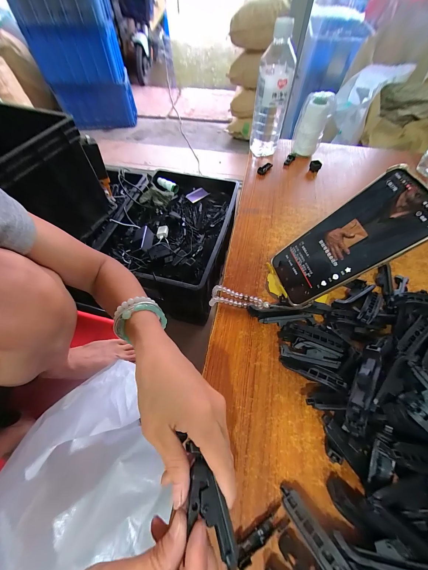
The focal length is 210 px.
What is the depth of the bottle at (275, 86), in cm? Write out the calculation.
Opposite edges: (285, 16), (264, 157)
Real size ≈ 30.6 cm
Size in pixels = √((285 - 264)² + (157 - 16)²) = 143 px
Distance from the camera = focal length × real size / size in pixels = 210 × 30.6 / 143 = 44.9 cm
